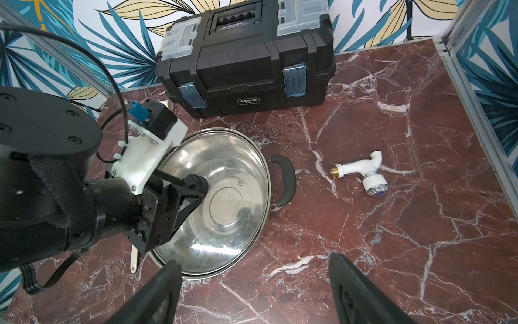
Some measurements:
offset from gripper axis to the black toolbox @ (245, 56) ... Left: 0.021 m, up: 0.096 m
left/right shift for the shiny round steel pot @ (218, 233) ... Left: 0.085 m
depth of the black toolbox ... 0.371 m
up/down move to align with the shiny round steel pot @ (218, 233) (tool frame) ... Down: 0.239 m
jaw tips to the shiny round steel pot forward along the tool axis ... 0.239 m
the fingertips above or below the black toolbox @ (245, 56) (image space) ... Below
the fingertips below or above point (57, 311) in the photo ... Above
